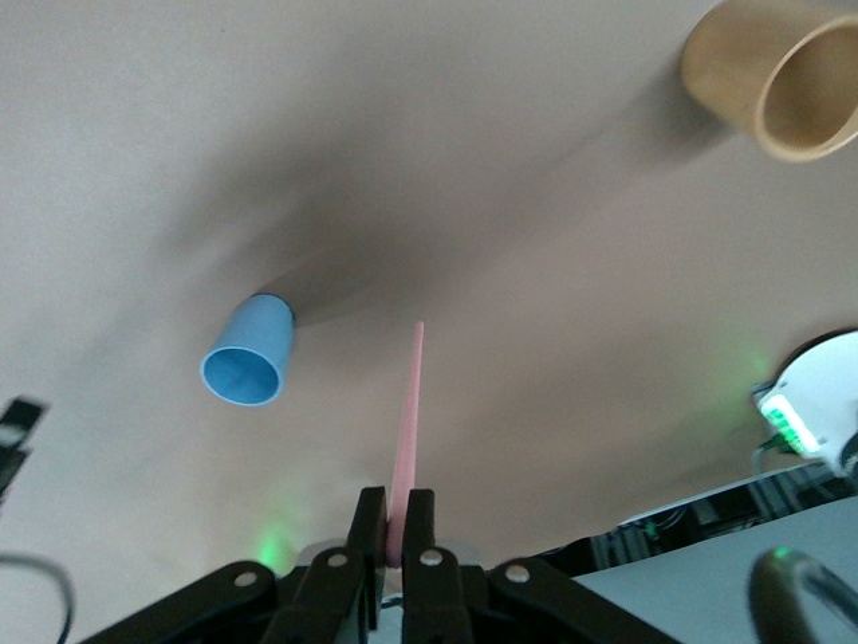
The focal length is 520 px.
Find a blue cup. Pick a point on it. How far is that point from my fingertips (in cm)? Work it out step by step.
Where the fingertips would meet: at (397, 513), depth ≈ 16.4 cm
Blue cup: at (243, 369), depth ≈ 53.2 cm
Forward = object depth - fingertip depth = 53.2 - 16.4 = 36.8 cm
Right of the fingertips ≈ -18.3 cm
Down from the fingertips ≈ -1.3 cm
Straight-line distance = sqrt(forward^2 + right^2 + down^2) = sqrt(36.8^2 + (-18.3)^2 + (-1.3)^2) = 41.1 cm
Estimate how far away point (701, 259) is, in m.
0.535
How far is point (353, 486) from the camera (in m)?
0.775
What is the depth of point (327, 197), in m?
0.490
